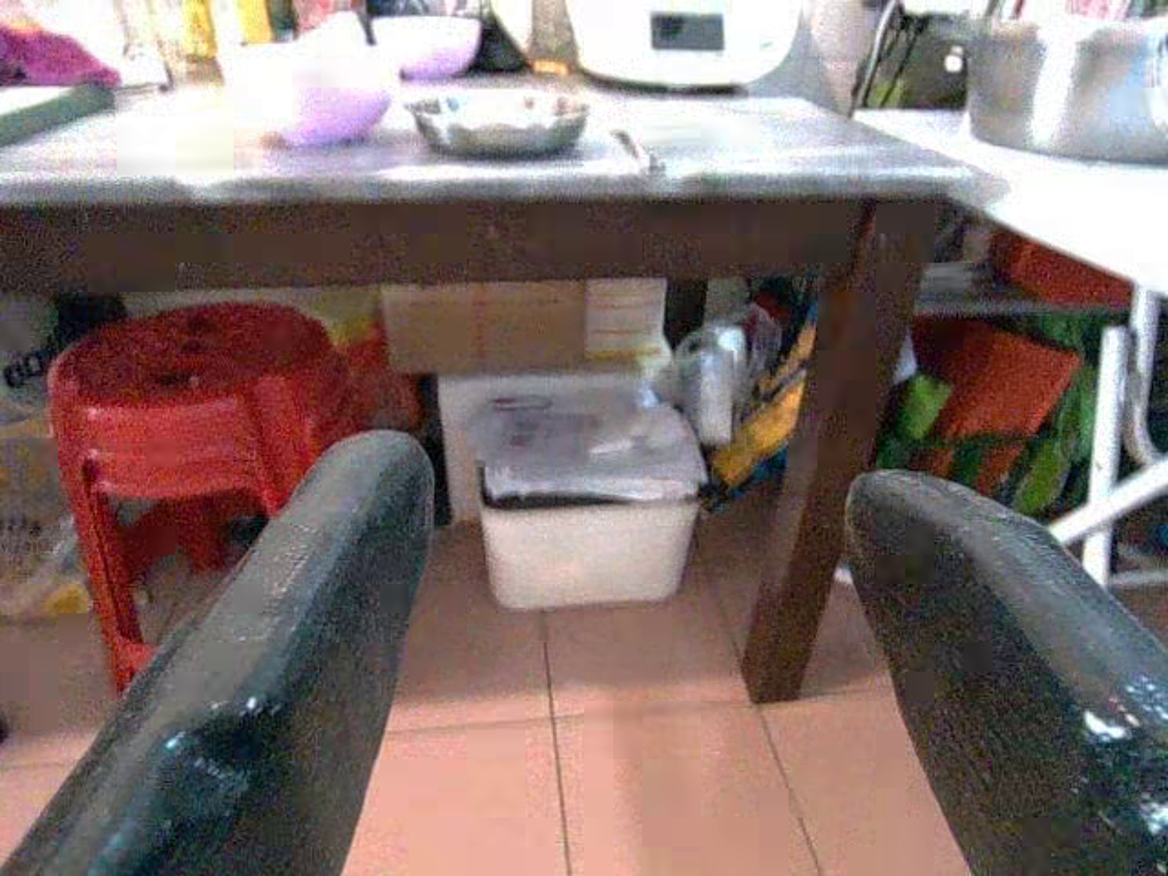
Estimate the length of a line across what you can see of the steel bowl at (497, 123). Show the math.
Real size ≈ 13.5 cm
Endpoints: (416, 121), (584, 127)
Size in the image = √((584 − 416)² + (127 − 121)²) = 168 px
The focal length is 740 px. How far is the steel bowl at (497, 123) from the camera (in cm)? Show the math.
Depth = focal length × real size ÷ size in the image = 740 × 13.5 ÷ 168 = 59.5 cm
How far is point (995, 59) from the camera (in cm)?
70.2
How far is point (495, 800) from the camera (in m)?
0.915
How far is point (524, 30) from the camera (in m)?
1.062
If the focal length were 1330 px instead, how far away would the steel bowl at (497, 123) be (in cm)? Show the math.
Depth = focal length × real size ÷ size in the image = 1330 × 13.5 ÷ 168 = 106.9 cm
